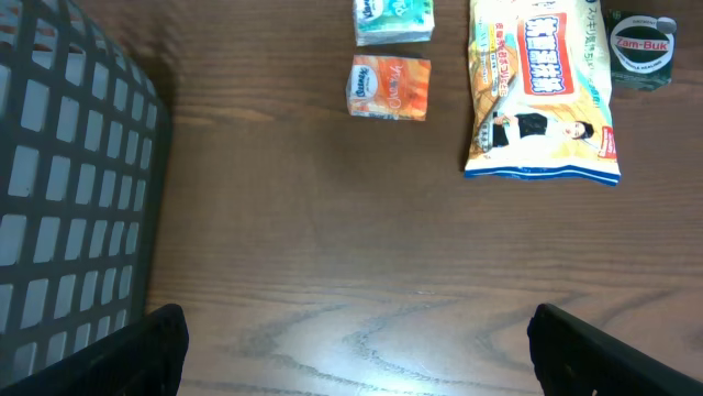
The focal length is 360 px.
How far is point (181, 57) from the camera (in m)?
0.37
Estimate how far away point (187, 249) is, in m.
0.34
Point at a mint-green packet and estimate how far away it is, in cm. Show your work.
Pixel: (391, 21)
Edges: (355, 23), (434, 23)
Size in the image = 434 - 355 = 79 px
Real size ≈ 7.3 cm
Depth = focal length * real size / size in the image = 360 * 7.3 / 79 = 33.3 cm
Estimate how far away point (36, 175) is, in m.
0.19
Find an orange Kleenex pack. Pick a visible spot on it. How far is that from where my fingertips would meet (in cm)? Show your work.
Where the fingertips would meet: pixel (351, 325), depth ≈ 9.5 cm
Orange Kleenex pack: pixel (389, 78), depth ≈ 32.5 cm
Ahead = object depth - fingertip depth = 32.5 - 9.5 = 23.0 cm
Right of the fingertips ≈ 3.3 cm
Down from the fingertips ≈ -14.3 cm
Distance = sqrt(ahead^2 + right^2 + down^2) = sqrt(23.0^2 + 3.3^2 + (-14.3)^2) = 27.3 cm
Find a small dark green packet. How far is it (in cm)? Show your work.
Pixel: (640, 33)
Edges: (610, 48), (672, 54)
Size in the image = sqrt((672 - 610)^2 + (54 - 48)^2) = 62 px
Real size ≈ 5.4 cm
Depth = focal length * real size / size in the image = 360 * 5.4 / 62 = 31.4 cm
